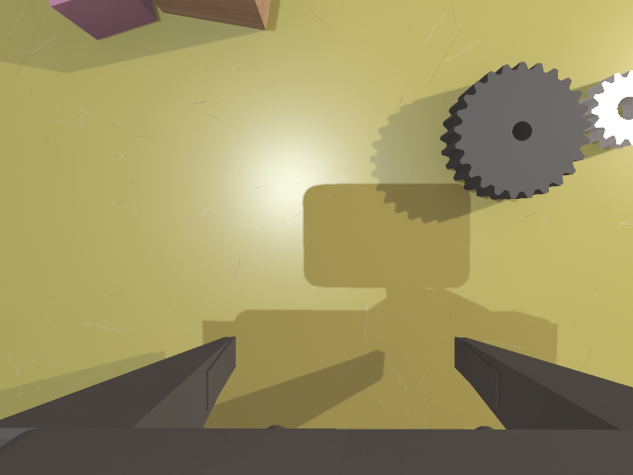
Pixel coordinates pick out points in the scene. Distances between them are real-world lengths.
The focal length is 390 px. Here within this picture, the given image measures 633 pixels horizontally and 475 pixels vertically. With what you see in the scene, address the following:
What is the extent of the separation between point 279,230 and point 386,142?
58 millimetres

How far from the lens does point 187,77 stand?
162 millimetres

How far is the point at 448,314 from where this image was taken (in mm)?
166

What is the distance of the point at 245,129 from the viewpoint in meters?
0.16

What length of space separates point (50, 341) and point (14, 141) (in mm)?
89

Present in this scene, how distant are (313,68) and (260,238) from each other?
0.243 feet

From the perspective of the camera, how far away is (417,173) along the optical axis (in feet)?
0.53

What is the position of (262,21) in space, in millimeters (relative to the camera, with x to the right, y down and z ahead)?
(-21, -84, 152)

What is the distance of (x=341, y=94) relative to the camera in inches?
6.31

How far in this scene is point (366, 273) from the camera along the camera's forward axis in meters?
0.17

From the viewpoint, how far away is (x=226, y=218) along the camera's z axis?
0.17 meters

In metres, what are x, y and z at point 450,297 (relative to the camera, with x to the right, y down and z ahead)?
(0.057, 0.025, 0.165)

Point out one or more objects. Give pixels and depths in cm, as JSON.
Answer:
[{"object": "gear", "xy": [536, 126], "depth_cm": 14.1}]

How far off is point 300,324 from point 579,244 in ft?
0.40

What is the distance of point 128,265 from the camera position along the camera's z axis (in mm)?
169
